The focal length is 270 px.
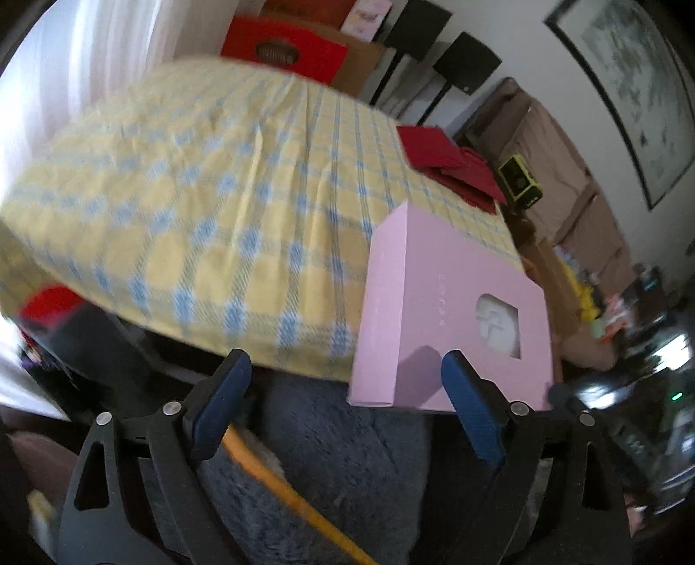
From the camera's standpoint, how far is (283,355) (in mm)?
149

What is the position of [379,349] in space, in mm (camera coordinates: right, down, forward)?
(16, 32, 121)

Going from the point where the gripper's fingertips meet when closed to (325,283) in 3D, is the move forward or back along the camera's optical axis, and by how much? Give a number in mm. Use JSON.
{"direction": "forward", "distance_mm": 28}

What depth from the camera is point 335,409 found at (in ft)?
0.56

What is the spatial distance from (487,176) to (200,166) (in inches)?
15.55

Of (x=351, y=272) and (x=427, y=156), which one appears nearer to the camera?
(x=351, y=272)

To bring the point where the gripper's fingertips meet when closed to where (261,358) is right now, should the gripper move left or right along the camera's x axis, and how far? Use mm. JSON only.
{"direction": "left", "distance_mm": 49}

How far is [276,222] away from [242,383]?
10.7 centimetres

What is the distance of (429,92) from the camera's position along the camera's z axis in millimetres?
892

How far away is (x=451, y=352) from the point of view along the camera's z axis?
101 millimetres

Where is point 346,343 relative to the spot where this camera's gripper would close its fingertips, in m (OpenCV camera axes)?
(0.001, 0.001, 0.019)

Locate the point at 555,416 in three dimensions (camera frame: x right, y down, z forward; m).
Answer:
(0.178, 0.116, 0.151)

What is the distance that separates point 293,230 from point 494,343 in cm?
14.7

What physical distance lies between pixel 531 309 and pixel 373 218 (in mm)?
151

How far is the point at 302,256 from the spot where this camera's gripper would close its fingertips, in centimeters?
6.3

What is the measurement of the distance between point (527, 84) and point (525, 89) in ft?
0.10

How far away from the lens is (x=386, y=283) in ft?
0.45

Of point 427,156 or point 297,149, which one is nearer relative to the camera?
point 297,149

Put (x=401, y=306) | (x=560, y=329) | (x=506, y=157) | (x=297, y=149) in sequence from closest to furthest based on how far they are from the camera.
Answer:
(x=401, y=306)
(x=297, y=149)
(x=560, y=329)
(x=506, y=157)

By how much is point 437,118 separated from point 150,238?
126.3 cm

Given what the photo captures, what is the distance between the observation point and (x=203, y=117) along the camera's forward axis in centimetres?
19.5

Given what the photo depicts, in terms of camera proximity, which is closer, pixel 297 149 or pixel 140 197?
pixel 140 197

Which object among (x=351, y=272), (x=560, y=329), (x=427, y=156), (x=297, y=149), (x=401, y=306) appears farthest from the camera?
(x=560, y=329)

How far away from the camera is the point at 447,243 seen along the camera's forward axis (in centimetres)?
15.2

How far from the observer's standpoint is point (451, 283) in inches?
5.52

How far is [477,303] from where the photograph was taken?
0.15 m

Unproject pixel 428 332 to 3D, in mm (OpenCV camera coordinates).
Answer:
(40, 25, 121)
